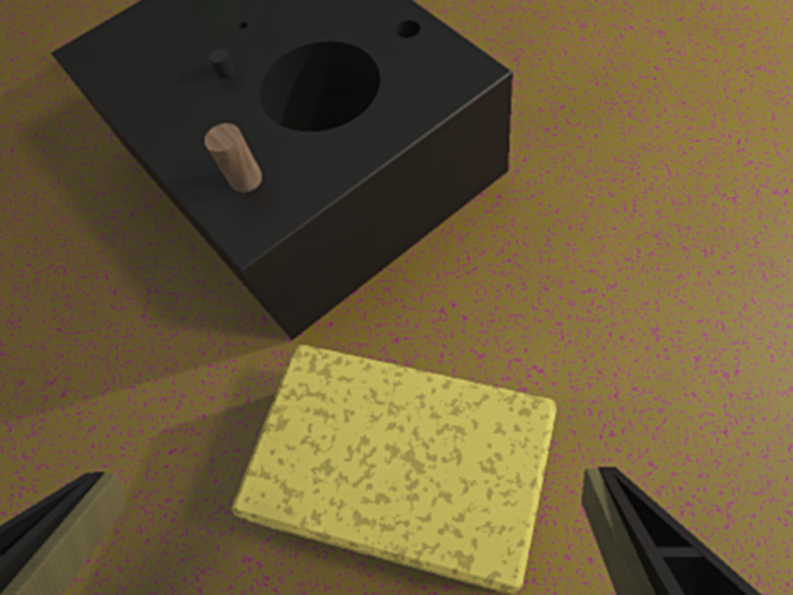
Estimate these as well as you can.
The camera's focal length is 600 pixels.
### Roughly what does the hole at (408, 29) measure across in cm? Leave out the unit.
1.1

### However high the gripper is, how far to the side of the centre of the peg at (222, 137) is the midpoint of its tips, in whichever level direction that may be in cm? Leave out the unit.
14.3

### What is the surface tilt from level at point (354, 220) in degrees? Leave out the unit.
90

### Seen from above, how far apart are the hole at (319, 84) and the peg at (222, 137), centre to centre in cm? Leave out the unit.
5.2

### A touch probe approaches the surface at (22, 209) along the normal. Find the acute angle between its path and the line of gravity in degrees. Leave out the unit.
0

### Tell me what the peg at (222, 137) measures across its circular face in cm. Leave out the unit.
1.2

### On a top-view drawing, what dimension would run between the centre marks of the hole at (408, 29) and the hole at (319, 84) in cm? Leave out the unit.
4.6

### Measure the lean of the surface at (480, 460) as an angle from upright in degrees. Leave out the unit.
90

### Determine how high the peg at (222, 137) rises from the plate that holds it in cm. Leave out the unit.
2.2

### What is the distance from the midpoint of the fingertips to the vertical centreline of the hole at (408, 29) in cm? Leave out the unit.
20.3

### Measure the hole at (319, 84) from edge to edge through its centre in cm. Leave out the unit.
5.0

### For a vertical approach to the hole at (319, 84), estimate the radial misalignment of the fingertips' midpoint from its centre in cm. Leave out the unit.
17.8

